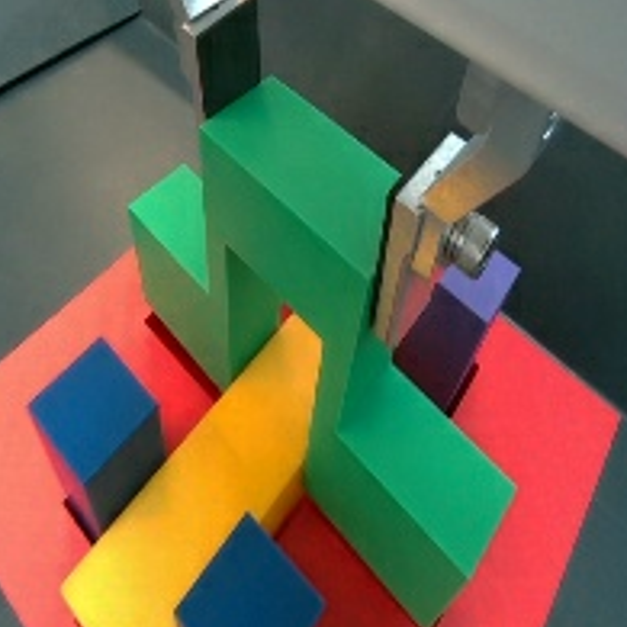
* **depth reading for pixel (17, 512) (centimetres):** 18.8
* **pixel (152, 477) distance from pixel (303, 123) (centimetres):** 10.5
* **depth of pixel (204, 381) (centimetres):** 27.5
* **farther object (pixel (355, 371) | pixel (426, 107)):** pixel (426, 107)
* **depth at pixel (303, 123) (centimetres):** 15.3
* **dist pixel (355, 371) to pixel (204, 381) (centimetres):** 14.4
